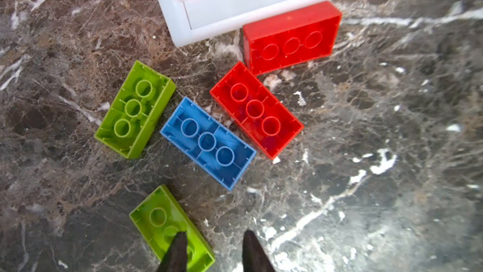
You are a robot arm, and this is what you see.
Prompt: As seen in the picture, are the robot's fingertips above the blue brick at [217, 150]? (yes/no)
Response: No.

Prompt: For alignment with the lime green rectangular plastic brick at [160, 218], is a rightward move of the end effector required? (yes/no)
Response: No

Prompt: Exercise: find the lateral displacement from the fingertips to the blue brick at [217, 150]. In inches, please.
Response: About 0.2 inches right, I think.

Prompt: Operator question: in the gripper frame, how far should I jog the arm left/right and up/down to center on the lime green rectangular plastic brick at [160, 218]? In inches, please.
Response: Move 1.5 inches left and 1.8 inches down.

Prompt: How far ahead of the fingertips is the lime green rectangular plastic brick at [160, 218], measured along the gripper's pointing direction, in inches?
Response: 2.0 inches forward.

